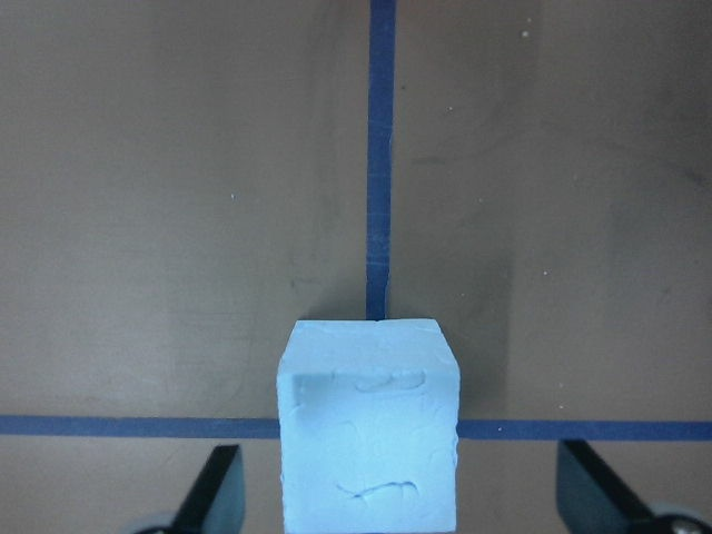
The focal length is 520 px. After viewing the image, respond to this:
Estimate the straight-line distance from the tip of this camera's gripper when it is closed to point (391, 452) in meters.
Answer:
0.010

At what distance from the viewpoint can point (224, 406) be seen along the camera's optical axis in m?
0.229

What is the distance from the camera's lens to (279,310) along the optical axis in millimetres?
220

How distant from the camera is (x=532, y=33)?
19.8 centimetres

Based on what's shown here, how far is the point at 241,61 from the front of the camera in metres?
0.200

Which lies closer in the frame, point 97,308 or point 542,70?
point 542,70

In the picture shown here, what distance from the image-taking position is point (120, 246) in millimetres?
215

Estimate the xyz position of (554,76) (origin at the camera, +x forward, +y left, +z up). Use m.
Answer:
(0.201, -0.076, 0.074)

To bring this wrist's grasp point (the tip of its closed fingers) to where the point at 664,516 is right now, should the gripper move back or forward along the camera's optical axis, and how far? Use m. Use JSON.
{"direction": "back", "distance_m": 0.055}

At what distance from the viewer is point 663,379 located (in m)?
0.226

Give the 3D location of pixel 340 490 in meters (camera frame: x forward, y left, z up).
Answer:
(0.172, 0.006, -0.074)

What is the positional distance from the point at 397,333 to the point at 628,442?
0.400ft

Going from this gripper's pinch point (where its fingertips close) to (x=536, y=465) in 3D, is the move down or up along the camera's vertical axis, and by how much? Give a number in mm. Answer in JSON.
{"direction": "down", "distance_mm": 32}

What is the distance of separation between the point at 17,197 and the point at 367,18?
0.521 feet

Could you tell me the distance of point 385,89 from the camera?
20.2cm

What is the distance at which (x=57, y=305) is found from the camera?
22.0 cm

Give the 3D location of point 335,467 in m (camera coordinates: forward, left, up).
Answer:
(0.170, 0.008, -0.066)

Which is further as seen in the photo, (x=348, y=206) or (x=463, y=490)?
(x=463, y=490)

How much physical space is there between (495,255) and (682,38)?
0.109 metres

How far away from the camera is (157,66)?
20.1cm

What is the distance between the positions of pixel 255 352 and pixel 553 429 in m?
0.137

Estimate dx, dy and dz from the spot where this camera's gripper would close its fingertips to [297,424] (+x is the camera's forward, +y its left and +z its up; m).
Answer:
(0.006, 0.031, 0.007)

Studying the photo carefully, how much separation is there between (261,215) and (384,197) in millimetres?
51

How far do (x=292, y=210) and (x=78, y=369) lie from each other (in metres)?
0.118
